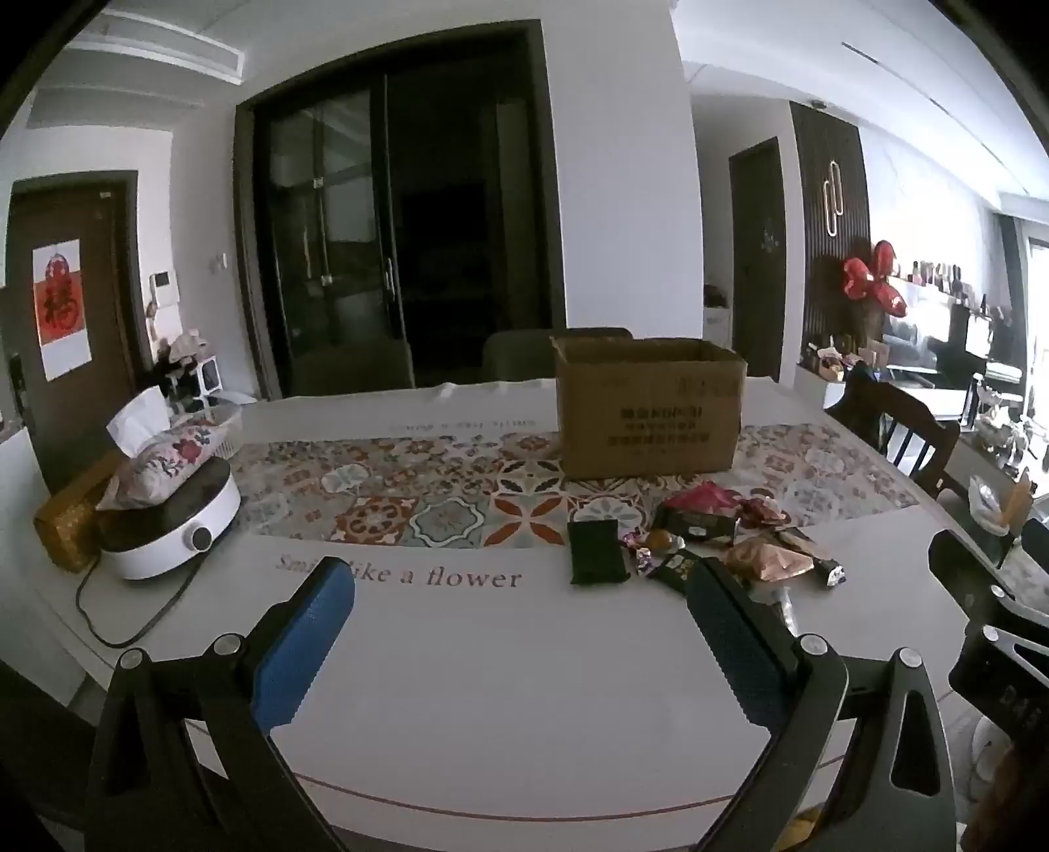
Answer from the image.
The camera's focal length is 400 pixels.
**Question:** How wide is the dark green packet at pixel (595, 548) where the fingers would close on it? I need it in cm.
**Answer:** It measures about 5.0 centimetres.

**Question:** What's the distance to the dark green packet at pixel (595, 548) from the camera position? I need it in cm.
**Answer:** I'd estimate 37.4 centimetres.

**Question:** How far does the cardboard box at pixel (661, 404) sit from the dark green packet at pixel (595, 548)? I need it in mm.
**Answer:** Estimated: 192 millimetres.

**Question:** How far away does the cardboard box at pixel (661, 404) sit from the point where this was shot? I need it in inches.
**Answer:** The camera is 17.8 inches from the cardboard box at pixel (661, 404).

